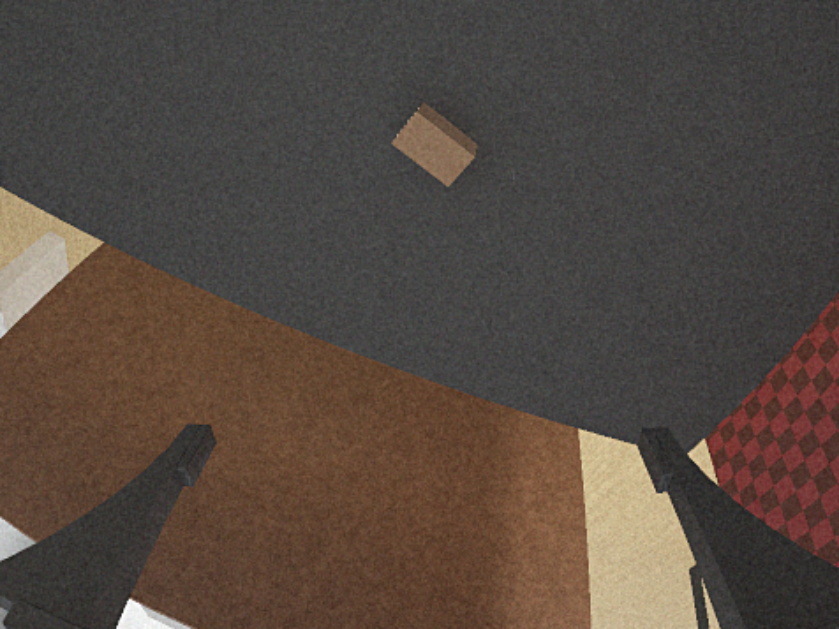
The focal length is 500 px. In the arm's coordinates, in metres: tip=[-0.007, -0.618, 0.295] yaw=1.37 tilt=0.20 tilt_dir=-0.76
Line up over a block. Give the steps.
Block: pixel (436, 145)
Going straight down, the gripper lands at: (487, 91)
Gap right in the picture ≈ -0.036 m
Gap up in the picture ≈ -0.035 m
Picture right, in the arm's axes = (cos(yaw), sin(yaw)) = (cos(1.37), sin(1.37)) = (0.199, 0.980)
Picture up, in the arm's axes = (-sin(yaw), cos(yaw)) = (-0.980, 0.199)
Move = gap right * picture right + gap up * picture up = -0.036 * (0.199, 0.980) + (-0.035) * (-0.980, 0.199) = (0.027, -0.042) m
New position = tip + move = (-0.007, -0.618) + (0.027, -0.042) = (0.020, -0.660) m
Length of the move = sqrt(0.027^2 + (-0.042)^2) = 0.050 m
Lined up to begin with (within 0.02 m)? 0.050 >= 0.02, so no
